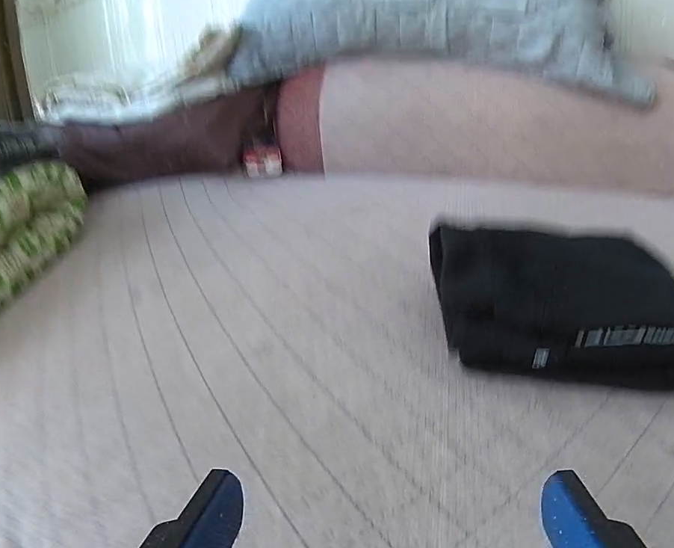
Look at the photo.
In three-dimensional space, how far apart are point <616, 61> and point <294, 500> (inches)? 28.1 inches
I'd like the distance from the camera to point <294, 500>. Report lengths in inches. 8.7 inches
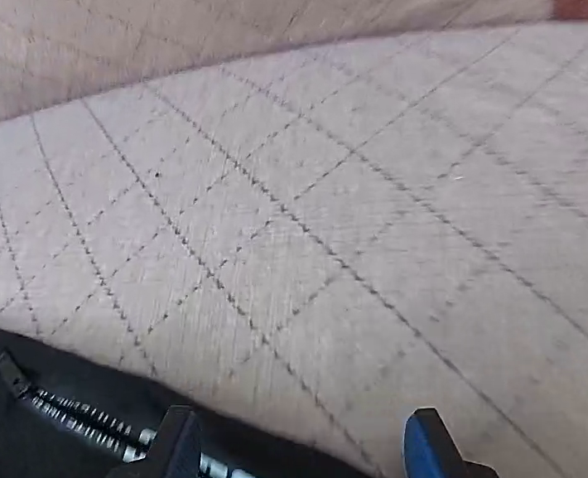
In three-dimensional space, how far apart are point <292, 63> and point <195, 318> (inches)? 6.1 inches
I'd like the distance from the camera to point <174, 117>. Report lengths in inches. 10.7 inches
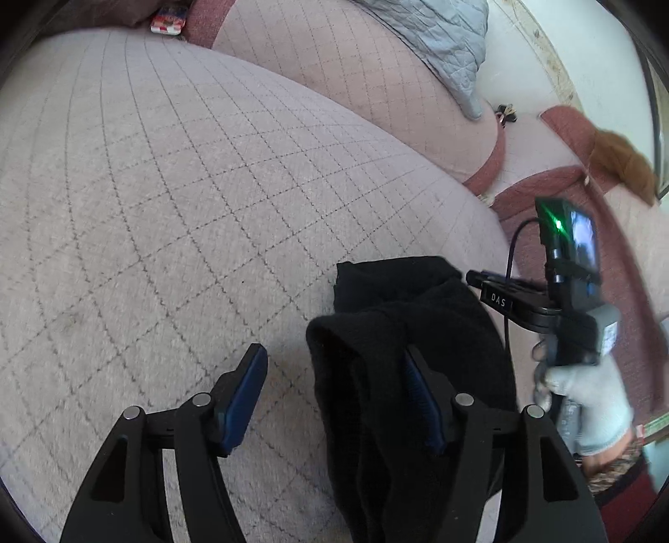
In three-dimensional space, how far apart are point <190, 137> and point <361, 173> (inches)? 7.0 inches
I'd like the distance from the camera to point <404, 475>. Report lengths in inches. 3.4 inches
